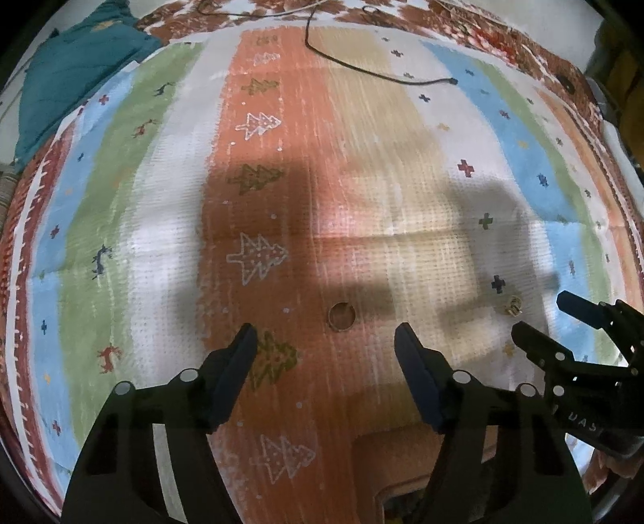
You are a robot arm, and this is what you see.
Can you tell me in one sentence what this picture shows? Black gripper jaws hover over a colourful striped cloth decorated with little trees and other motifs, with a small ring-shaped object lying near the middle and a dark cord at the top.
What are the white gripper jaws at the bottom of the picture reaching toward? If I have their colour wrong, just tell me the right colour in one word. Black
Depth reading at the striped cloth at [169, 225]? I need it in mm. 158
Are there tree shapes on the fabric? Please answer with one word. Yes
